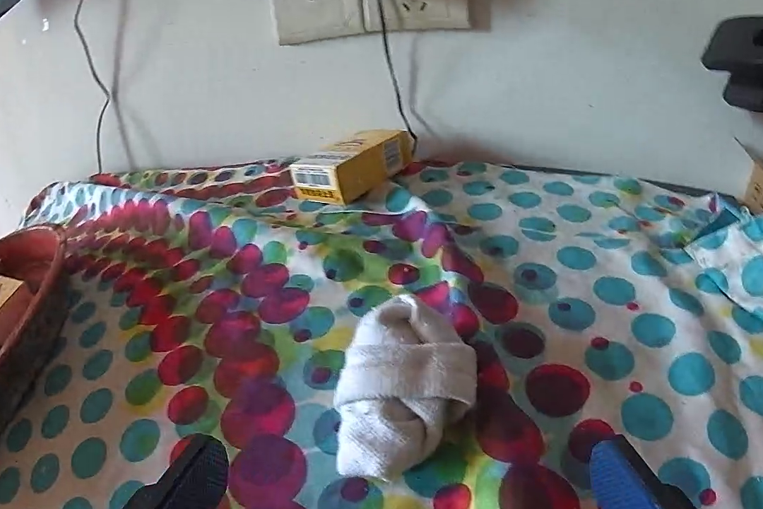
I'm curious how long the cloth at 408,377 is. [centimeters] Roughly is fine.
Around 7 centimeters long.
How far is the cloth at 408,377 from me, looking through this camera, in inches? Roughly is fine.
Roughly 6 inches.
